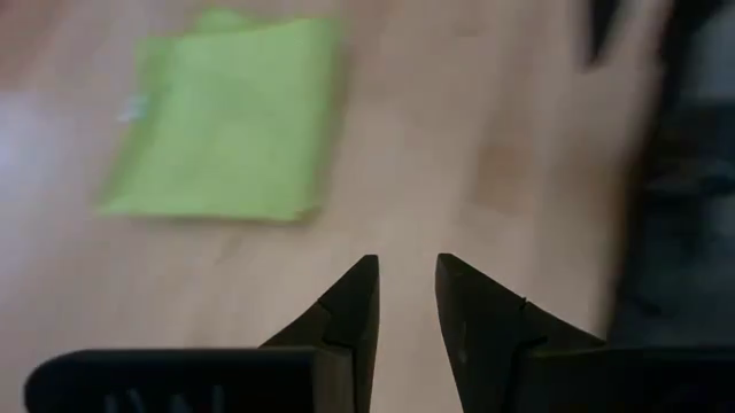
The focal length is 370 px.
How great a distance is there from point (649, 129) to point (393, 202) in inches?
6.89

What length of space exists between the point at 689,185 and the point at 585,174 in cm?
5.3

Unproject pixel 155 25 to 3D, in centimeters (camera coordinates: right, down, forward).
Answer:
(-18.5, -15.9, 31.7)

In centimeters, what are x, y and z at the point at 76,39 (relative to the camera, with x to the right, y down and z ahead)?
(-25.9, -15.0, 32.3)

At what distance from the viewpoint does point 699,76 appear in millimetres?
245

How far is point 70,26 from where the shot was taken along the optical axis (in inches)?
12.93

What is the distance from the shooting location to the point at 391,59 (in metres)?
0.279

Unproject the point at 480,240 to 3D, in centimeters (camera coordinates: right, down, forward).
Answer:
(6.9, 1.9, 23.5)

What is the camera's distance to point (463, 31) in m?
0.279

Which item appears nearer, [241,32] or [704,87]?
[704,87]

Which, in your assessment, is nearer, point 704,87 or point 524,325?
point 524,325

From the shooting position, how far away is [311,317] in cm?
6.8

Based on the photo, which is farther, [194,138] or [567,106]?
[194,138]

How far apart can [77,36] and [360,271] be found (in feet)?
1.263

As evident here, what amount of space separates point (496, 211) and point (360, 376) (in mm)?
196

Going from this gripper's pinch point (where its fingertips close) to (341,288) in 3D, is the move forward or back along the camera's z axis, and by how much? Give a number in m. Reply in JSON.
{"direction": "back", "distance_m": 0.028}

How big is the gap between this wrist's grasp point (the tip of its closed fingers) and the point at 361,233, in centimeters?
13.7

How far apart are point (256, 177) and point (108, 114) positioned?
0.475ft

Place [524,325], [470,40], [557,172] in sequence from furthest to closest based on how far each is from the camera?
[470,40], [557,172], [524,325]

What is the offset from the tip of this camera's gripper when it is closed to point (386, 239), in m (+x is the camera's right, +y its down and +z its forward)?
(0.000, 0.000, 0.133)

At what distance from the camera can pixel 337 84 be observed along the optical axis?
10.97 inches

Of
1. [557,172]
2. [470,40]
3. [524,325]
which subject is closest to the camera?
[524,325]

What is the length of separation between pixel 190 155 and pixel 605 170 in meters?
0.290

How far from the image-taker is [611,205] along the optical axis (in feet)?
0.759

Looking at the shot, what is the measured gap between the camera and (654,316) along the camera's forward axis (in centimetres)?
20.9

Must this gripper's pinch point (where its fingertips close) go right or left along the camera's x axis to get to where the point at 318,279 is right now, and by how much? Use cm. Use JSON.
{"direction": "left", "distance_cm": 4.4}

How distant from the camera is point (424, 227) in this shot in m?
0.241
